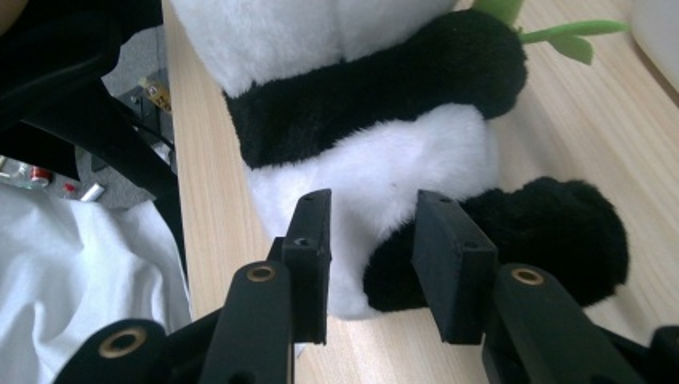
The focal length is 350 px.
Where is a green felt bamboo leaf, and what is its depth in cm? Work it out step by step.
Position in the image: (574, 47)
Opposite edges: (552, 39), (592, 54)
Apparent span = sqrt((592 - 552)^2 + (54 - 39)^2) = 43 px
True span: about 2.7 cm
Distance = focal length * true span / apparent span = 350 * 2.7 / 43 = 22.0 cm
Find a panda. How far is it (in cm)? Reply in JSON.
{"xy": [365, 84], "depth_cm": 13.5}
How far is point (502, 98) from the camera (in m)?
0.130
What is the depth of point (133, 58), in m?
1.473
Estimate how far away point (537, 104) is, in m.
0.224
